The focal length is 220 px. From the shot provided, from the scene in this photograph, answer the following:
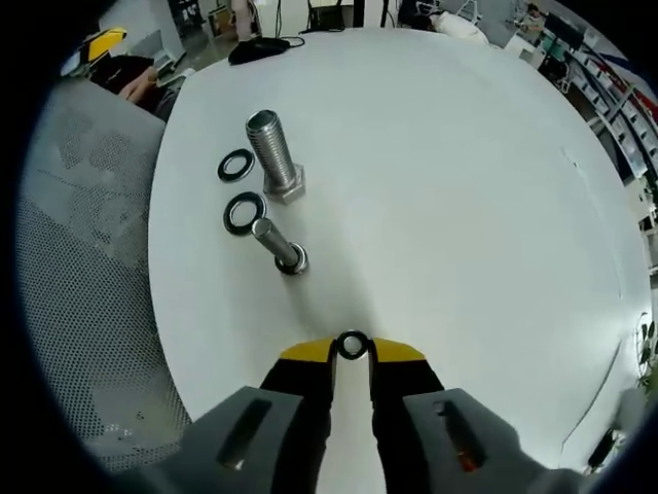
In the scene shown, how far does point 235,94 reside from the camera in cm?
21.0

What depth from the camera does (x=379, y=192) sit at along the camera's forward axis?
6.22 inches

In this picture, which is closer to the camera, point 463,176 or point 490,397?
point 490,397

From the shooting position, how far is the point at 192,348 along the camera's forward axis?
0.392 feet

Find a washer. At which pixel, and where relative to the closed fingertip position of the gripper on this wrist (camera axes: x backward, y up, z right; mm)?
[353,345], offset (5, -5, -5)

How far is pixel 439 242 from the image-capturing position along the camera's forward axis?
0.147m

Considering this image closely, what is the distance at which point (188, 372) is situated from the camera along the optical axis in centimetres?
11.3

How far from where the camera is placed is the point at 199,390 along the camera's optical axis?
4.30 inches

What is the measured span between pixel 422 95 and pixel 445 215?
169 mm

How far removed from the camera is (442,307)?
13.3 cm

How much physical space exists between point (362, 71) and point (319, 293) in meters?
0.280

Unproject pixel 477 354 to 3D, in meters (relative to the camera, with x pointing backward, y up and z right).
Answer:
(-0.121, -0.078, 0.098)

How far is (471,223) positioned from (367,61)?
277 mm

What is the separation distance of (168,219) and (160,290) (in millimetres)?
66

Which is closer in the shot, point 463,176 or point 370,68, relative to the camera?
point 463,176

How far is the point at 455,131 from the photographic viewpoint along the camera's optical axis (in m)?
0.186

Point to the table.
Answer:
[462, 207]

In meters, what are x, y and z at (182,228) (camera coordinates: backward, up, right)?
(-0.149, 0.015, -0.137)

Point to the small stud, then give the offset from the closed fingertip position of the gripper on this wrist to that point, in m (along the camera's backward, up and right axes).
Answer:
[278,244], offset (0.032, 0.056, -0.040)

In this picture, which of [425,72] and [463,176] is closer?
[463,176]
